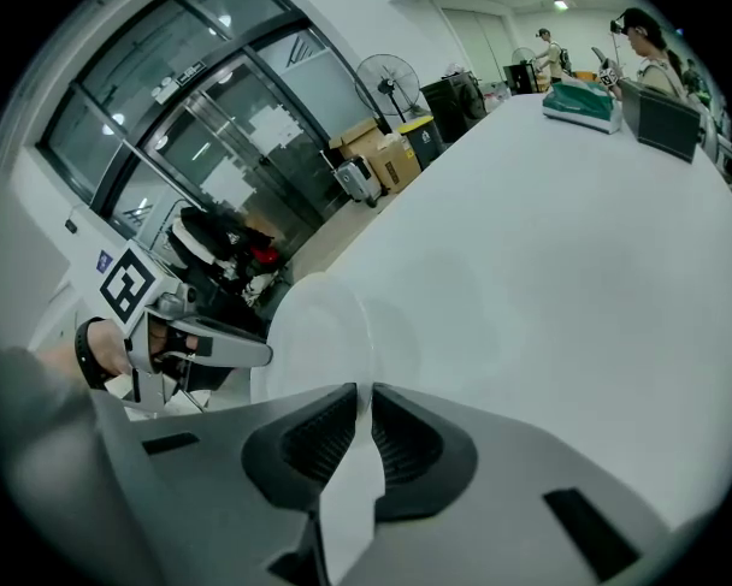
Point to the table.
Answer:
(560,223)

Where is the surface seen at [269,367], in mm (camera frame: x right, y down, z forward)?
(-107, 82, 178)

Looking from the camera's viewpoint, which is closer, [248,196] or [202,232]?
[202,232]

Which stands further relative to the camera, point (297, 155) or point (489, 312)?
point (297, 155)

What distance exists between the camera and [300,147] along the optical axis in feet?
6.06

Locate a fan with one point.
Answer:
[391, 70]

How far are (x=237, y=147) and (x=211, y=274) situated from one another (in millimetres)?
1499

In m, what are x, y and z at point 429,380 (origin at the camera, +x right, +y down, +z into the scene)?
(0.049, 0.069, 0.130)

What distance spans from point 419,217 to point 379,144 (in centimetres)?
207.9

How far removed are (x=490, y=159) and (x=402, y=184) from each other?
1916 millimetres

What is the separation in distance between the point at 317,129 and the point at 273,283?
2.08 m

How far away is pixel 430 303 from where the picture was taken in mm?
165

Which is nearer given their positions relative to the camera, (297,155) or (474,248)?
(474,248)

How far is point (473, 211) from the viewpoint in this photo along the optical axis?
0.632 feet

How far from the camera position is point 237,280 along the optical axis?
1.88 meters

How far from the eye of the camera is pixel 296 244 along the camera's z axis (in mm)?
2466

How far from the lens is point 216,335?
0.14 metres

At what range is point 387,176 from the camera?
1.74 metres

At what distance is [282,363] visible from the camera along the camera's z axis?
0.18 m
